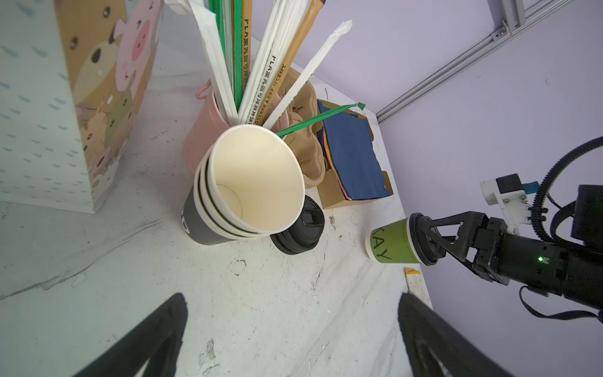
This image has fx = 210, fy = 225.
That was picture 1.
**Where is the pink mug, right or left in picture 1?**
left

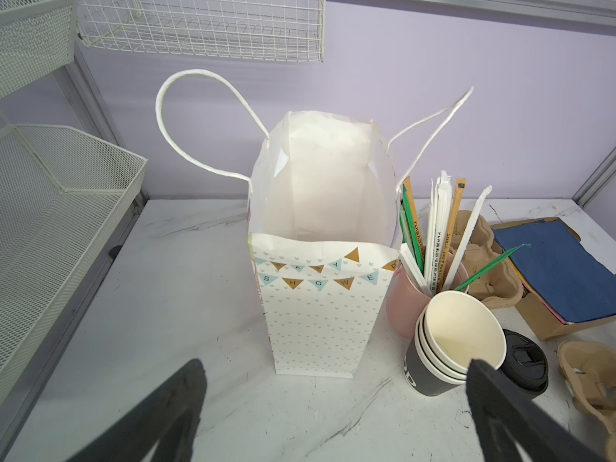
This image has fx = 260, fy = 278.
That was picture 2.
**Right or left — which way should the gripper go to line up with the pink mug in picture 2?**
right

